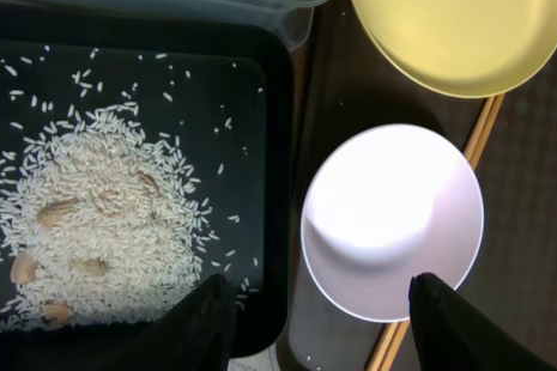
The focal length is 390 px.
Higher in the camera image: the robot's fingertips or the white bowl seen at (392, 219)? The white bowl seen at (392, 219).
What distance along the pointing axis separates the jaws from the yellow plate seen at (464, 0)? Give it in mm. ~239 millimeters.
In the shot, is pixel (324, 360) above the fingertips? No.
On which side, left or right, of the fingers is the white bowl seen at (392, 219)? Right.
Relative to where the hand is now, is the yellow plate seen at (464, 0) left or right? Right.
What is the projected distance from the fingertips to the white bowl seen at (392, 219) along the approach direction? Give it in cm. ~16.2 centimeters.
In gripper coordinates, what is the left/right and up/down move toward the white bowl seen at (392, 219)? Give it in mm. Right: 53 millimeters / down: 92 millimeters.
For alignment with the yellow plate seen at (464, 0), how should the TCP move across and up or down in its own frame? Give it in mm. Right: 108 millimeters / up: 50 millimeters.
